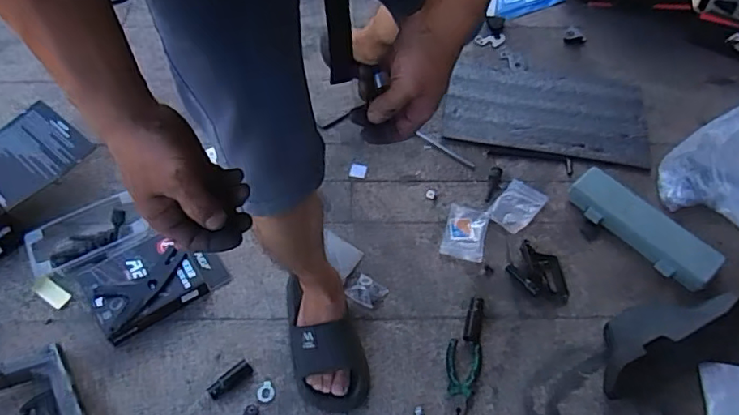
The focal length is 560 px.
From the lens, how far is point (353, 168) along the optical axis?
1.135 metres

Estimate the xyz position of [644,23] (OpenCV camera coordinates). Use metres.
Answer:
(0.669, -0.447, 1.351)

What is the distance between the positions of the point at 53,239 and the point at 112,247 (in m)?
0.101

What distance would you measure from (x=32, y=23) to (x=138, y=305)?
0.625 metres

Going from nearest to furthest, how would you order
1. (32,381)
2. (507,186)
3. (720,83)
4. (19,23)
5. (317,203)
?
(19,23), (317,203), (32,381), (507,186), (720,83)

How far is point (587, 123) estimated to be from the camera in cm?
120.1

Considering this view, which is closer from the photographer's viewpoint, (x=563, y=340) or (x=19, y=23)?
(x=19, y=23)

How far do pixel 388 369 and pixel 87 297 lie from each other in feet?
1.776

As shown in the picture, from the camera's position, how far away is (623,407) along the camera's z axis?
0.877 metres

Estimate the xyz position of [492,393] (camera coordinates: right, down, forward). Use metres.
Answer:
(0.196, 0.296, 0.885)

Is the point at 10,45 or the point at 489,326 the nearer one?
the point at 489,326

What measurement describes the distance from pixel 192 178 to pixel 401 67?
0.205 metres

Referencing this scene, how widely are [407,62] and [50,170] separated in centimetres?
82.4

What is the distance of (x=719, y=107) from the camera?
122.8cm

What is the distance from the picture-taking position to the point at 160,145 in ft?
1.347

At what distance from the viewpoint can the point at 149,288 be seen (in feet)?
3.083

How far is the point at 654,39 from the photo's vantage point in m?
1.341

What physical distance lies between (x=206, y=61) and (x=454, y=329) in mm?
614

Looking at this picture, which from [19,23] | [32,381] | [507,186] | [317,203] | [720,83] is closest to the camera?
[19,23]

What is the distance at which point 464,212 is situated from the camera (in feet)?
3.517

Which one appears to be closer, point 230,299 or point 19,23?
point 19,23

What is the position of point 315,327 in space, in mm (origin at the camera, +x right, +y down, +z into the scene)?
(-85, 190, 876)

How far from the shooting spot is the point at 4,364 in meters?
0.865
